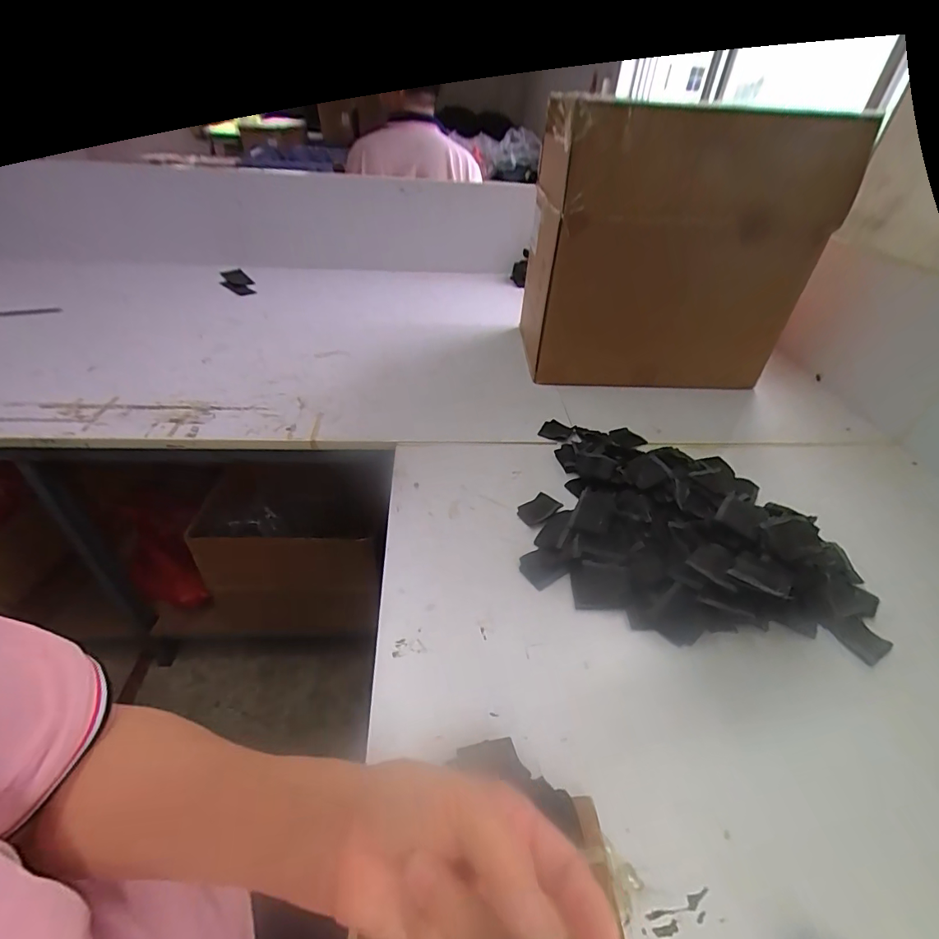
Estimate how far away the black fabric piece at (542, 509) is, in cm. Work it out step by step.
Edges: (523, 523), (554, 499)
Real size ~ 5.5 cm
Size in the image = sqrt((554 - 523)**2 + (523 - 499)**2) = 39 px
Focal length ~ 460 px
Depth = focal length * real size / size in the image = 460 * 5.5 / 39 = 64.9 cm
